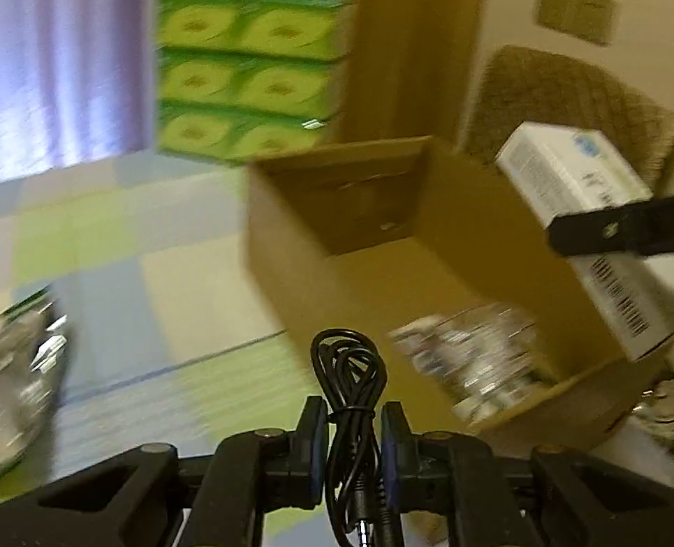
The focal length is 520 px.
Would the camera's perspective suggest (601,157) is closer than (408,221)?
Yes

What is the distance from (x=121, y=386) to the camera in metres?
0.395

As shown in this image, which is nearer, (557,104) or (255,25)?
(255,25)

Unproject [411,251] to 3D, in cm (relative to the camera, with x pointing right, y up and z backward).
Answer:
(8.5, 2.5, -59.4)

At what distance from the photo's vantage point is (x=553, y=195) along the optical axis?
0.718 feet

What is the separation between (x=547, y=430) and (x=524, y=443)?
0.061 ft

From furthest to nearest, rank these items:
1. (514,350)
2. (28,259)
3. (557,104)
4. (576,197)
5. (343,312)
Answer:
(557,104)
(28,259)
(514,350)
(343,312)
(576,197)

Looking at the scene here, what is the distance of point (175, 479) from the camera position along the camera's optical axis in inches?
3.50

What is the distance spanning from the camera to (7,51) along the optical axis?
1.182m

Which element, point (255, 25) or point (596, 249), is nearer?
point (596, 249)

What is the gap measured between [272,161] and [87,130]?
1.263m

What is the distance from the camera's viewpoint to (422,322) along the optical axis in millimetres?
446

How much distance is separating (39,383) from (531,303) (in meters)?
0.433

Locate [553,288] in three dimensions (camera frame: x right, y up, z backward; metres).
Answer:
(0.191, -0.013, -0.433)

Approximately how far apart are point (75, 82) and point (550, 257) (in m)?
1.451

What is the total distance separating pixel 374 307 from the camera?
509 millimetres

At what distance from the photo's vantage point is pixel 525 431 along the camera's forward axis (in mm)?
261

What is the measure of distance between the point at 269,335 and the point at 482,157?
692 mm

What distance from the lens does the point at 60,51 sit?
1270 mm

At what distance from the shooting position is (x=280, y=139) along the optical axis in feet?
2.288

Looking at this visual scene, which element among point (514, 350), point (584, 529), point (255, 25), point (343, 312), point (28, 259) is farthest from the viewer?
point (255, 25)

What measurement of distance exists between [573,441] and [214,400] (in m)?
0.273

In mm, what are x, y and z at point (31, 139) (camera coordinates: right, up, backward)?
(-943, 414, -1370)
